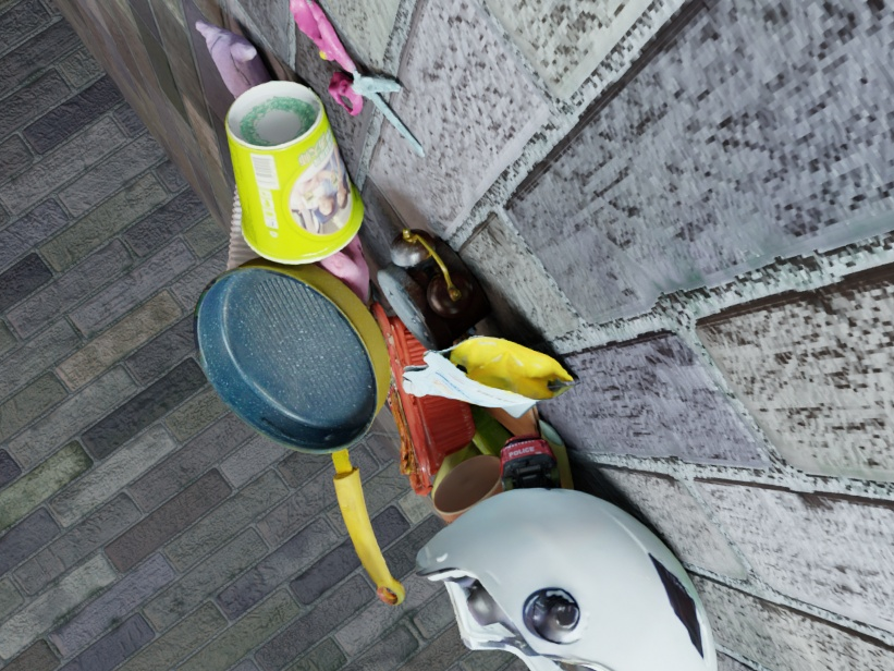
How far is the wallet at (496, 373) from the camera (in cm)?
90.2
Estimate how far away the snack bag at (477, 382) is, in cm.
75.6
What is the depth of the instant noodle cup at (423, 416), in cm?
99.9
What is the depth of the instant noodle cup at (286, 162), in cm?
84.2
